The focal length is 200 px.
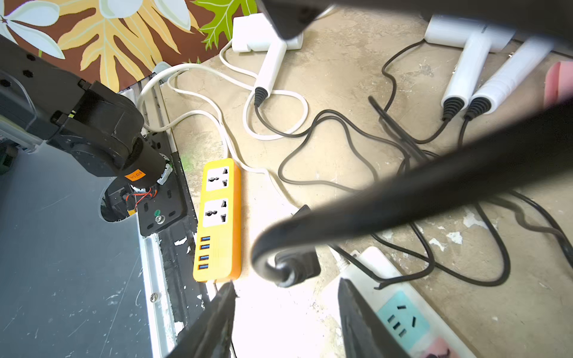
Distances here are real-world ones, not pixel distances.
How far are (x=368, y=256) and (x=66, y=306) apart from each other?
410 mm

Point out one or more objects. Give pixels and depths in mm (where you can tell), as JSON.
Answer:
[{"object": "white power strip", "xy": [396, 298], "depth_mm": 195}, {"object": "loose black plug", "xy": [297, 263]}]

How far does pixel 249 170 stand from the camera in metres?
0.32

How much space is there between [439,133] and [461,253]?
0.515ft

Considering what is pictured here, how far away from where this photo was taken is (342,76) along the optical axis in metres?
0.39

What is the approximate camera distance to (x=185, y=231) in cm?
30.0

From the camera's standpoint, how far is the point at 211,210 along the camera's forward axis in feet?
0.90

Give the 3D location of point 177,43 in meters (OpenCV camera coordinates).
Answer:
(-0.265, -0.311, 0.494)

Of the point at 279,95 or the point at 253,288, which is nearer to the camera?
the point at 253,288

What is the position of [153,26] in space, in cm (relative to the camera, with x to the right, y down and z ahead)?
(-29.6, -31.7, 45.0)

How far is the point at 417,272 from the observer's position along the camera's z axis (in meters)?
0.23

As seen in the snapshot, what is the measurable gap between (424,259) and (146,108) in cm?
57.5

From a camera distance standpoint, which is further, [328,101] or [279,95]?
[279,95]

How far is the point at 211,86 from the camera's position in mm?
446

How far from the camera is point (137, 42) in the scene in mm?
455

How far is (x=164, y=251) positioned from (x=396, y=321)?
0.980 ft

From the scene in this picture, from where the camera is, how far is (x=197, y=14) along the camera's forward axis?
1.555ft

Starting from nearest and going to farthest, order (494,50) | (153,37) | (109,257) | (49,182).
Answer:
1. (109,257)
2. (494,50)
3. (49,182)
4. (153,37)
